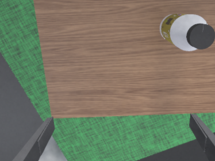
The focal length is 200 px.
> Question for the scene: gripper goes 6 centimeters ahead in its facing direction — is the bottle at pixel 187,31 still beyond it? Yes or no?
Yes
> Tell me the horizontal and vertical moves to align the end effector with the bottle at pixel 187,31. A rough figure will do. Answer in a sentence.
The planar move that aligns the end effector with the bottle at pixel 187,31 is 8 centimeters to the right and 3 centimeters up.
